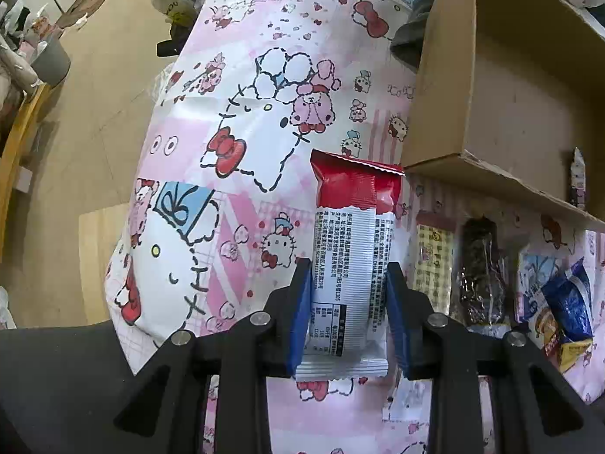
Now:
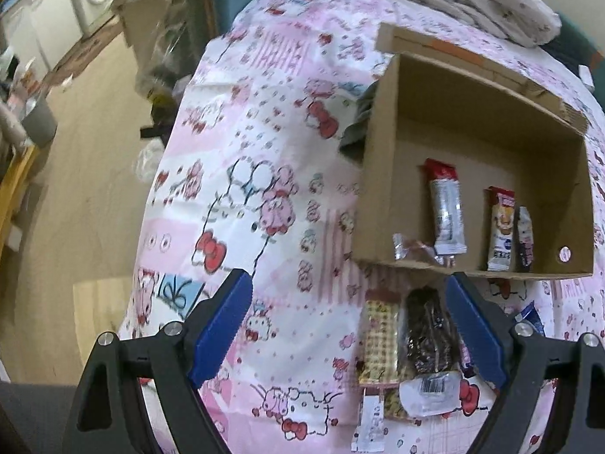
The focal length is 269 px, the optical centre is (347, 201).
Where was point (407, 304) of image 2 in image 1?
[462, 236]
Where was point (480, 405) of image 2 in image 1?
hidden
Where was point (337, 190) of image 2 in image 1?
[388, 91]
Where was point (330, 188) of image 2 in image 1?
[379, 88]
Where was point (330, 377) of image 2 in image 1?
hidden
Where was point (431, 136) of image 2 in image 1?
[495, 51]
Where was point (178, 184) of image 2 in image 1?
[193, 80]
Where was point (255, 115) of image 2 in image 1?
[292, 10]
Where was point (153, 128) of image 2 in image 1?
[171, 42]
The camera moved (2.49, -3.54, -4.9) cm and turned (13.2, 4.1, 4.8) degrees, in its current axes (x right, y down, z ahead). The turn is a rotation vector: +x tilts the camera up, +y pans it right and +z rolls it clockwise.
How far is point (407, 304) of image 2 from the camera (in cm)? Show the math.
In image 1: (462, 236)
Lens distortion: too large to triangulate
Depth by eye: about 25.3 cm
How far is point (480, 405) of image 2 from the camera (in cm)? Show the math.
In image 1: hidden, so can't triangulate
Depth by eye: about 20.2 cm
